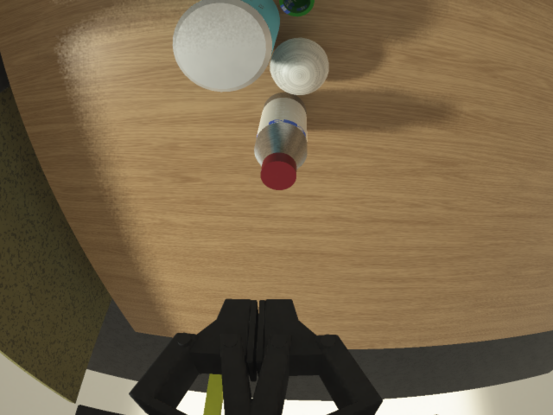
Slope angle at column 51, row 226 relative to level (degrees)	90
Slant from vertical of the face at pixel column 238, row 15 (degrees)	90
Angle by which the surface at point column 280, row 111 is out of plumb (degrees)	0
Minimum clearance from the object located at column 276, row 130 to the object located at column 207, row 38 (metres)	0.052
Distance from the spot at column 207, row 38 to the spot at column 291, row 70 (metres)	0.091
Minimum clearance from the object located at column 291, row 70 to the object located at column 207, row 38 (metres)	0.005
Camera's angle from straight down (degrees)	42
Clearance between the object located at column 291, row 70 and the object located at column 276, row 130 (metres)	0.013
